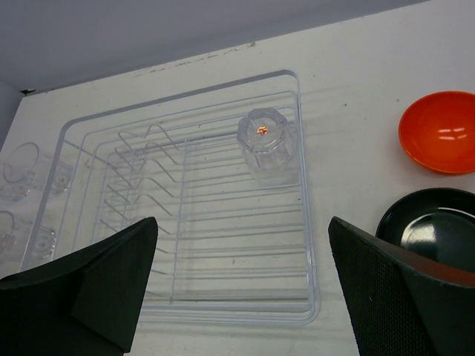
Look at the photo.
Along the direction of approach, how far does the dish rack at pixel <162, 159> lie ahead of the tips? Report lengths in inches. 11.6
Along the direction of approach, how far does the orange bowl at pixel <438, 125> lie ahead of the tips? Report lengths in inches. 8.5
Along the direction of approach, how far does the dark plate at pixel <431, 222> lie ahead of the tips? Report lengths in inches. 4.1
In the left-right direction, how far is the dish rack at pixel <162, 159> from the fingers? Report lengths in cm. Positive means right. -14.9
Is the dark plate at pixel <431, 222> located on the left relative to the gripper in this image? No.
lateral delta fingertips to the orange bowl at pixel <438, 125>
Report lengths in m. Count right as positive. 0.255
